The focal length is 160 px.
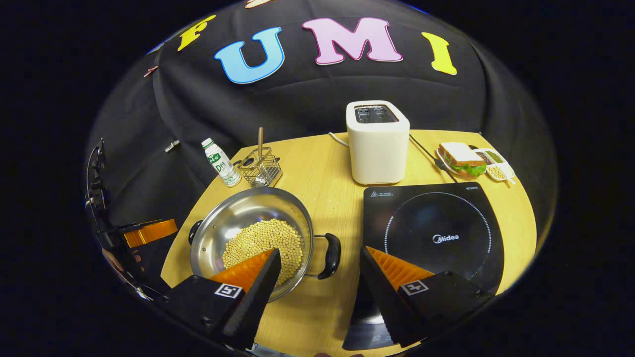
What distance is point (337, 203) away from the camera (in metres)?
0.369

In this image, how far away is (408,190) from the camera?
28.3cm

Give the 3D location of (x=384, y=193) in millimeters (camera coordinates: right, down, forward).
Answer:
(129, 23, 296)

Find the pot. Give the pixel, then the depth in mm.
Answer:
(238, 213), 348 mm

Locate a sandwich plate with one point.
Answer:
(461, 158)

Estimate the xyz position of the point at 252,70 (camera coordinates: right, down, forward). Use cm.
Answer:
(-30.5, -58.9, 51.3)

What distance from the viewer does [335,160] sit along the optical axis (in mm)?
500

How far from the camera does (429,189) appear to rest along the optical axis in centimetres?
26.6

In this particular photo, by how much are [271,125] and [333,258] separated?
762 millimetres

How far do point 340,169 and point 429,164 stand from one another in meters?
0.270

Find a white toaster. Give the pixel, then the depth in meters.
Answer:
[378, 141], 0.281 meters

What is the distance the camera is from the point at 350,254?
263 mm

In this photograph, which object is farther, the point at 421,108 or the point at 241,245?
the point at 421,108

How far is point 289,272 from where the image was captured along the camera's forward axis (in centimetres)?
24.0

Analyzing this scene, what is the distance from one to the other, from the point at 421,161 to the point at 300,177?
1.213 ft

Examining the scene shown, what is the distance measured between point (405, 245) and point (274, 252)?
192mm

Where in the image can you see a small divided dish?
(496, 166)

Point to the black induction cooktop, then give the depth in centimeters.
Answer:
(436, 238), 19.0 centimeters

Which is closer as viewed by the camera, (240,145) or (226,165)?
(226,165)

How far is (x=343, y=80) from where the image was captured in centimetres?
54.3

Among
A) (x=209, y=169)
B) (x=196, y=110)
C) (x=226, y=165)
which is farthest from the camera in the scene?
(x=209, y=169)

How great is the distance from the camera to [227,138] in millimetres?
804
